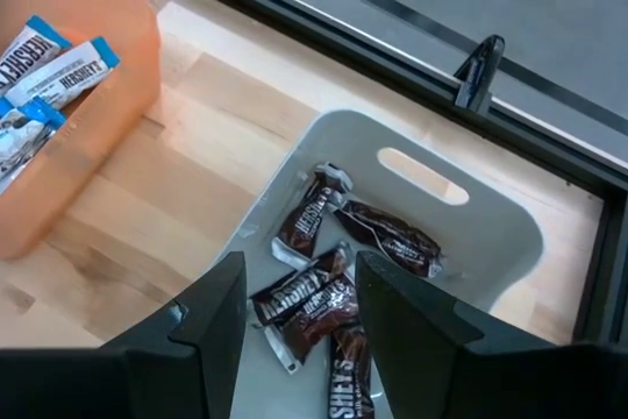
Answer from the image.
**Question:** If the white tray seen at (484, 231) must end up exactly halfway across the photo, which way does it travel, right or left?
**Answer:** Left.

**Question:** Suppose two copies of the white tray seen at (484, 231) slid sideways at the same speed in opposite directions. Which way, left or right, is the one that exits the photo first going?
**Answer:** Right.

